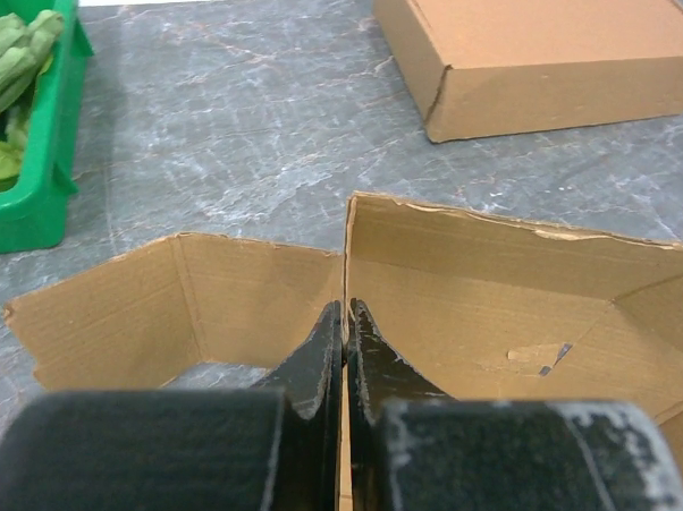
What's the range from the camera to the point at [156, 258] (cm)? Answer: Estimated at 17.5 centimetres.
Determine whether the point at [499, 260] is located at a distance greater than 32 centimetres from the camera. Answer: No.
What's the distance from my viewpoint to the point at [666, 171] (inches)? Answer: Looks like 14.7 inches.
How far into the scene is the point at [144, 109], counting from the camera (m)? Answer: About 0.363 metres.
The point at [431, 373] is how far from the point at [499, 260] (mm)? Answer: Somewhere around 89 millimetres.
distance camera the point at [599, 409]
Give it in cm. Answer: It's 3.3 centimetres away.
